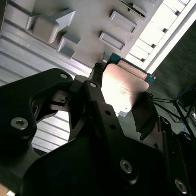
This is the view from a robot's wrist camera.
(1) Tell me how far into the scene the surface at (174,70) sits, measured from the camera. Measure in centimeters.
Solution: 126.5cm
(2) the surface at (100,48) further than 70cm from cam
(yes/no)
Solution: No
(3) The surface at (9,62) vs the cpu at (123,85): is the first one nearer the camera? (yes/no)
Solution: No
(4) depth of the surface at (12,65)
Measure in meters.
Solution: 0.420m
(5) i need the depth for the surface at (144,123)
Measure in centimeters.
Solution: 12.8cm
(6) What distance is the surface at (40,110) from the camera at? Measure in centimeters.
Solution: 10.2cm
